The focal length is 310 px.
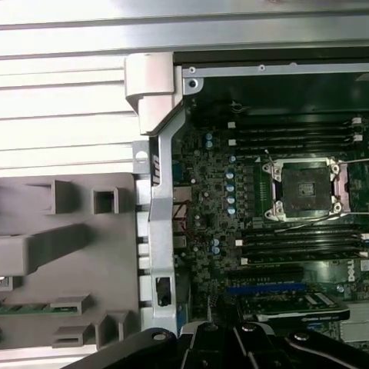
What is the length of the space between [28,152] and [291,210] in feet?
1.090

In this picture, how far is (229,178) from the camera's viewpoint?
35.4 cm

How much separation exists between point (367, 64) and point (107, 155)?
29.3 centimetres

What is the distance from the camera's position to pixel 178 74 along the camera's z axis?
21.8cm

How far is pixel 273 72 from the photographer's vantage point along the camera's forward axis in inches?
8.40

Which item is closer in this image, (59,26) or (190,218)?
(190,218)

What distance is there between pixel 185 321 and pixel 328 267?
0.200 meters

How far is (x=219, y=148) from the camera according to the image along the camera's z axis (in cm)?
36.2

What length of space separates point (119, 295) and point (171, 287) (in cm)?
19.0

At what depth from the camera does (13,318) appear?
1.244 ft

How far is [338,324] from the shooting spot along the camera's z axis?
13.62 inches

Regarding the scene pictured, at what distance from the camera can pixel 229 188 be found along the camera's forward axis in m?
0.352

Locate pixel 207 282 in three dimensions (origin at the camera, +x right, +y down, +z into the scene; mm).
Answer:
(28, 116, 357)

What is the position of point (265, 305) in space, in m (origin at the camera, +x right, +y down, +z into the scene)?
(0.083, 0.124, 0.304)

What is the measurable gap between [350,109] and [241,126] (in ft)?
0.431

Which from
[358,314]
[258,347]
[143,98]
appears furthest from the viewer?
[358,314]

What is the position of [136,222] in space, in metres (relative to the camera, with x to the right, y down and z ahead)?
(-0.058, 0.047, 0.383)

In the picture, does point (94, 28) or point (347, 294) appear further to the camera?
point (94, 28)

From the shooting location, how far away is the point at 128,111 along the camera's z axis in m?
0.389

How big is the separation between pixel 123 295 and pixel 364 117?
366 millimetres

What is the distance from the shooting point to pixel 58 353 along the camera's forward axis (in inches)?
14.95

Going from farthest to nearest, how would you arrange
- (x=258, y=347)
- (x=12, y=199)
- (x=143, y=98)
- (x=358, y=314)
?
(x=12, y=199) > (x=358, y=314) > (x=143, y=98) > (x=258, y=347)

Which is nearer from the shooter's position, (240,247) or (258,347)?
(258,347)
